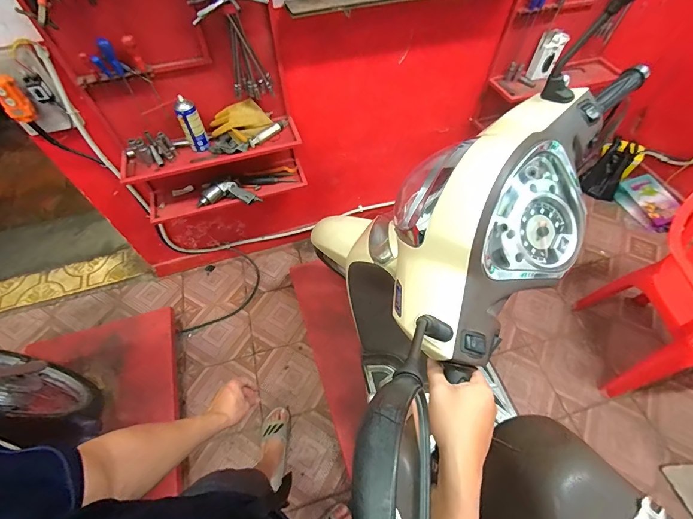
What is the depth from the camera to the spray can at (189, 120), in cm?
105.4
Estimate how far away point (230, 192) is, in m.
1.193
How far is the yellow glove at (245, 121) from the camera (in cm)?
110.4
